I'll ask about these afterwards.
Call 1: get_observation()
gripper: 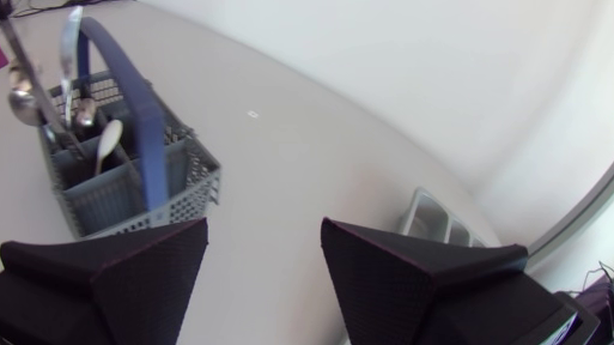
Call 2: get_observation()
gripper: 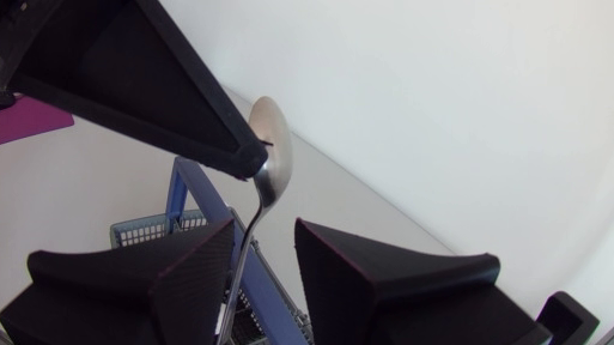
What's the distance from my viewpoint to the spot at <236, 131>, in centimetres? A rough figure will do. 8
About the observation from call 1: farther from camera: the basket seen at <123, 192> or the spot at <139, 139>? basket seen at <123, 192>
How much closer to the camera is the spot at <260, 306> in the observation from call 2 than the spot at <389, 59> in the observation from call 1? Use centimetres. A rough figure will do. 48
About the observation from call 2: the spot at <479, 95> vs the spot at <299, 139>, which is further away spot at <299, 139>
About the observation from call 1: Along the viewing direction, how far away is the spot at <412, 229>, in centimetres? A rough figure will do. 47
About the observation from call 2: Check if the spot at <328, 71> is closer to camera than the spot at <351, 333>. no
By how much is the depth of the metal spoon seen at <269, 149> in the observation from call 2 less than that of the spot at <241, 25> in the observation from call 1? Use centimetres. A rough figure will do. 61
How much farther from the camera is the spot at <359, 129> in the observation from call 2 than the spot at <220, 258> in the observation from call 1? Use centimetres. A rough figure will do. 41
